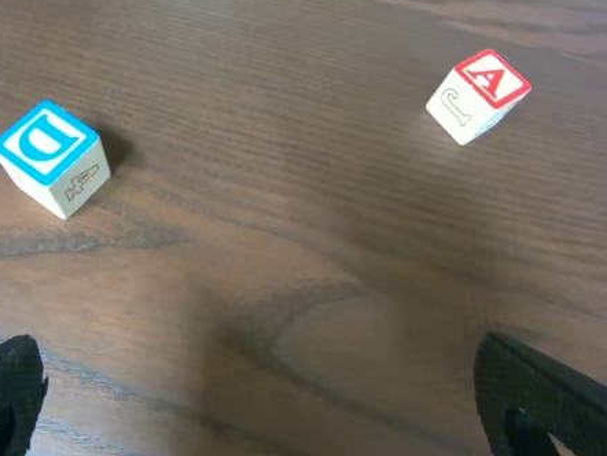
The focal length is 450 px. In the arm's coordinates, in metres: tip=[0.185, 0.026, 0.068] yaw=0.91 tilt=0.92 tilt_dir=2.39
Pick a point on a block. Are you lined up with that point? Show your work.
Block: pixel (50, 153)
Where the gripper would land, going straight down: (226, 399)
Error right in the picture ≈ -0.071 m
Error up in the picture ≈ 0.082 m
Picture right, in the arm's axes = (cos(yaw), sin(yaw)) = (cos(0.91), sin(0.91)) = (0.614, 0.790)
Picture up, in the arm's axes = (-sin(yaw), cos(yaw)) = (-0.790, 0.614)
Move = error right × picture right + error up × picture up = -0.071 × (0.614, 0.790) + 0.082 × (-0.790, 0.614) = (-0.108, -0.006) m
New position = tip + move = (0.185, 0.026) + (-0.108, -0.006) = (0.077, 0.020) m
Length of the move = √((-0.108)² + (-0.006)²) = 0.108 m
Lined up (within 0.02 m)? 0.108 ≥ 0.02, so no
